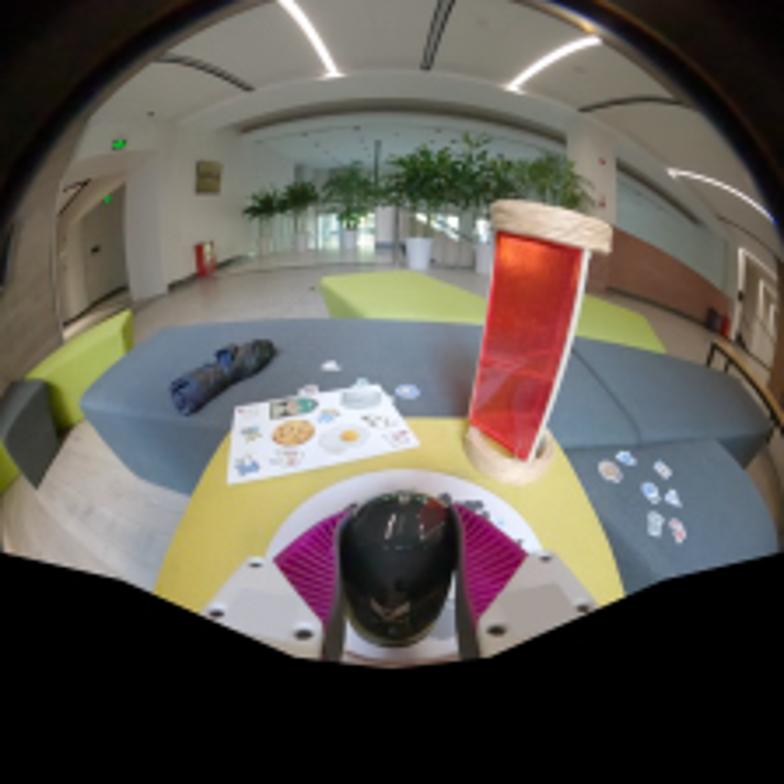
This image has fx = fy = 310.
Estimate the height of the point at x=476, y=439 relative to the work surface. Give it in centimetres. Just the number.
2.4
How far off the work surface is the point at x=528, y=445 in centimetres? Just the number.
4.6
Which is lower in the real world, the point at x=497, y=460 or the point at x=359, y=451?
point at x=359, y=451
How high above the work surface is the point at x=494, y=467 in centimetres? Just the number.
1.6
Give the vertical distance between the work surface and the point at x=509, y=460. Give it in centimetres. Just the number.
2.6
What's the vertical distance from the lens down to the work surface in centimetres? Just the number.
23.3
